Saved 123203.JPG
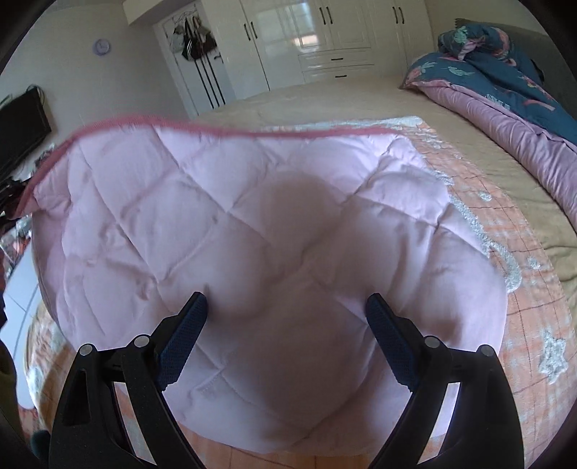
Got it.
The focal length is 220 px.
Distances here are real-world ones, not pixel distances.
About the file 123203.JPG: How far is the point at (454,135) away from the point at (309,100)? Straight line: 0.63 m.
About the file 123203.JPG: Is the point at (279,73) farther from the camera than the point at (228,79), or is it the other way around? The farther one is the point at (228,79).
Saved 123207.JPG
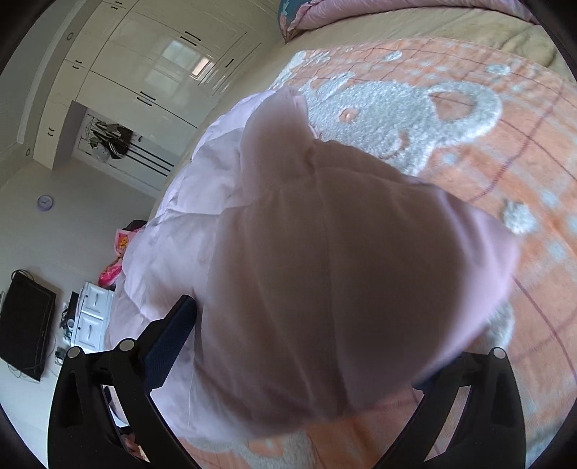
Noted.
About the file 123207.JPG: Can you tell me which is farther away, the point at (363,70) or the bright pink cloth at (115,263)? The bright pink cloth at (115,263) sits farther back.
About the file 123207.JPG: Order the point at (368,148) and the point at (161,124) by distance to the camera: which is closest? The closer one is the point at (368,148).
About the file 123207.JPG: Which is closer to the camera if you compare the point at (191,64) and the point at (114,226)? The point at (191,64) is closest.
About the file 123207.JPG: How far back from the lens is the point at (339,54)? 0.27 m from the camera.
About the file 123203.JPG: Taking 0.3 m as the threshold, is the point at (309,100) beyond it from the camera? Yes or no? yes
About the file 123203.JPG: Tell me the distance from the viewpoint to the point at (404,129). It's roughly 0.43 m from the lens.
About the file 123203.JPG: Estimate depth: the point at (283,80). 1.97 m.
